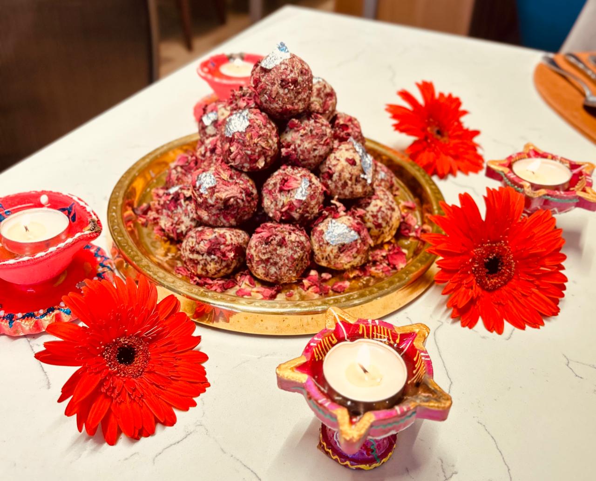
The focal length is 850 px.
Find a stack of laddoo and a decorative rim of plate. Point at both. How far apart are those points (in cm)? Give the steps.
Stack of laddoo: at (277, 181), depth ~ 49.1 cm
Decorative rim of plate: at (250, 302), depth ~ 46.5 cm
Difference across the image ~ 7.0 cm
Depth difference = 49.1 - 46.5 = 2.6 cm
Straight-line distance = sqrt(difference across the image**2 + depth difference**2) = sqrt(7.0**2 + 2.6**2) = 7.5 cm
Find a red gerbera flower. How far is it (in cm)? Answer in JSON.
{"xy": [127, 358], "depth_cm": 43.0}
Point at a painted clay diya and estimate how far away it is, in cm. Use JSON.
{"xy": [372, 424], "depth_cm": 36.4}
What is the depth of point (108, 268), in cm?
50.3
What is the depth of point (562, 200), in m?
0.52
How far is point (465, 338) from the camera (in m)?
0.48
